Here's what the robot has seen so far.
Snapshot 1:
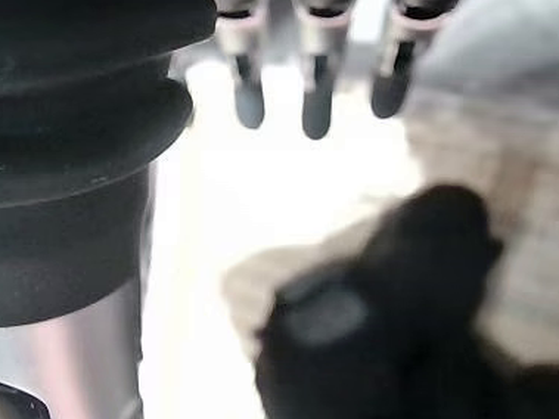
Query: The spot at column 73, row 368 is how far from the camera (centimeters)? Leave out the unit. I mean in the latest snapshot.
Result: 8.2
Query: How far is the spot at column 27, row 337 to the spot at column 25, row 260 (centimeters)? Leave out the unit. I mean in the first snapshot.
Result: 1.6
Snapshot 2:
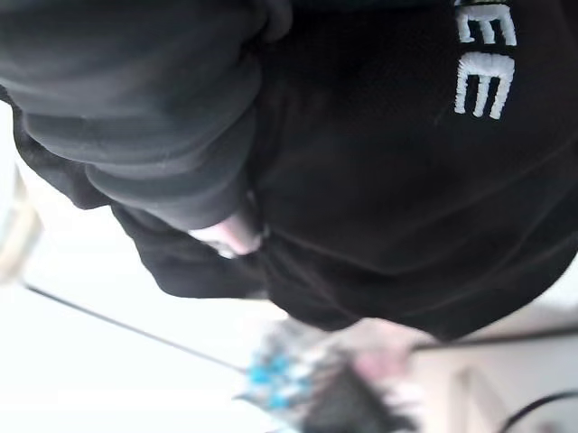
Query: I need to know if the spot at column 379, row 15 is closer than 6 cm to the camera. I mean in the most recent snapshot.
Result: Nope
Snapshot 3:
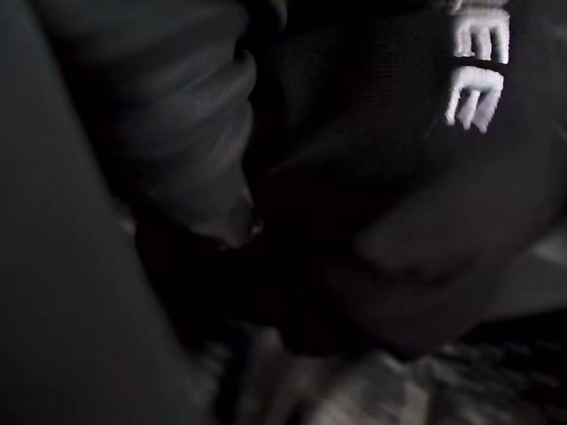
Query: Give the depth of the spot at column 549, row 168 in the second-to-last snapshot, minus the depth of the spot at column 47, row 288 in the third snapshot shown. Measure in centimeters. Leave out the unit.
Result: 7.3
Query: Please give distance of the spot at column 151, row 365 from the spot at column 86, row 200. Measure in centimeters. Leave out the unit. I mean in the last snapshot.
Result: 5.0
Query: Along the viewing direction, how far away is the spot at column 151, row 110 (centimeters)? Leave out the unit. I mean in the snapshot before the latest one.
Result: 6.6
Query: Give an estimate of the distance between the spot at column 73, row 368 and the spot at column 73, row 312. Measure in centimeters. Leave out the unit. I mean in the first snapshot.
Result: 1.2
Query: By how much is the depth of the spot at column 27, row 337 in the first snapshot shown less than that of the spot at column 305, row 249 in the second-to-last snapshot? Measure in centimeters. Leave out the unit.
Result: 5.9
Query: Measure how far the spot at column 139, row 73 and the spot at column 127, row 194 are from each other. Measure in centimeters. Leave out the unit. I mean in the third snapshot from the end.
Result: 2.0
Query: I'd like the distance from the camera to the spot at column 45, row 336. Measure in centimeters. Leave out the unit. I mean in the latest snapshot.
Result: 7.4
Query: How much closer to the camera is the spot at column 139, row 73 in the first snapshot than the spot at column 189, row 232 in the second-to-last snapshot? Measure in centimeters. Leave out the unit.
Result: 4.5
